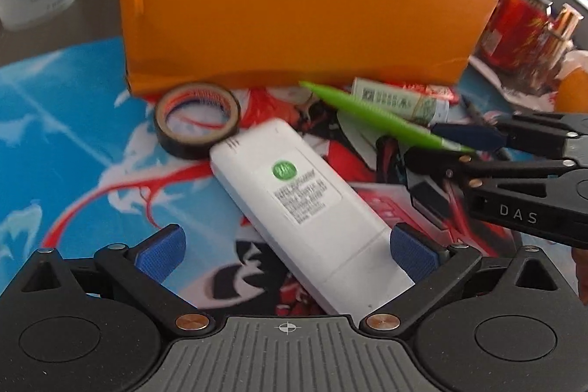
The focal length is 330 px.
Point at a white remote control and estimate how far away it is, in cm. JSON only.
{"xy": [309, 218], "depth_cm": 15.8}
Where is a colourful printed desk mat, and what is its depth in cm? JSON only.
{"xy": [27, 152], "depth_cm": 17.1}
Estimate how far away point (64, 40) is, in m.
0.256
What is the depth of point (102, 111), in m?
0.205
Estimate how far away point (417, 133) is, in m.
0.207
